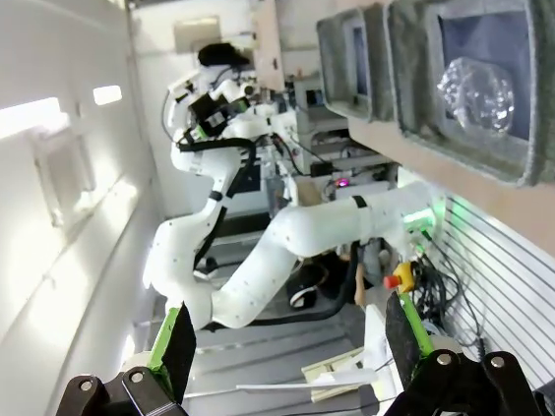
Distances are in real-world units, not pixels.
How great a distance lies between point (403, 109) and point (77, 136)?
319.8 centimetres

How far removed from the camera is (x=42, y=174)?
2280 millimetres

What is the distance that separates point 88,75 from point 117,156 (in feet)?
3.485

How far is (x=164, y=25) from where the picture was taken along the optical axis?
4843 millimetres

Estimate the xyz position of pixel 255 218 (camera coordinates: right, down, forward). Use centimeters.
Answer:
(-34.0, 16.6, 552.6)

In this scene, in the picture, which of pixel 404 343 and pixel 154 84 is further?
pixel 154 84

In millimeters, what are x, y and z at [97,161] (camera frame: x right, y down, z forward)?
(-1842, -481, 3371)

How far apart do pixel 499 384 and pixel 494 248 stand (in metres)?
0.672

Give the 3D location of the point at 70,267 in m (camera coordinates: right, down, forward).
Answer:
(-1.615, 0.454, 2.466)

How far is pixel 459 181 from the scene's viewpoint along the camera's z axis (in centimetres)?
52.5

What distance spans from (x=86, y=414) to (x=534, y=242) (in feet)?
1.568

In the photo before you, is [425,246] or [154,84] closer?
[425,246]

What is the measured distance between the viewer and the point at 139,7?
465.8 cm

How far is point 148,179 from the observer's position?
5.147 m

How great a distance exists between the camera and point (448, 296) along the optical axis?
2.728 ft

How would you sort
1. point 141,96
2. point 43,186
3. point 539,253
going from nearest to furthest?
point 539,253
point 43,186
point 141,96

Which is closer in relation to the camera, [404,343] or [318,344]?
[404,343]

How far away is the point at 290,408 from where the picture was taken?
3.285m

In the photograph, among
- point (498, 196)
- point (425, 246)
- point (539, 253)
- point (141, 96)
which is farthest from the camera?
point (141, 96)

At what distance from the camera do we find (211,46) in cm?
502.1

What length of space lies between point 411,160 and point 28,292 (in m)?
2.280

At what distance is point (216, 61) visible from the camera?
5.071 metres

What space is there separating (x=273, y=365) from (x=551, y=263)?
3.637 meters
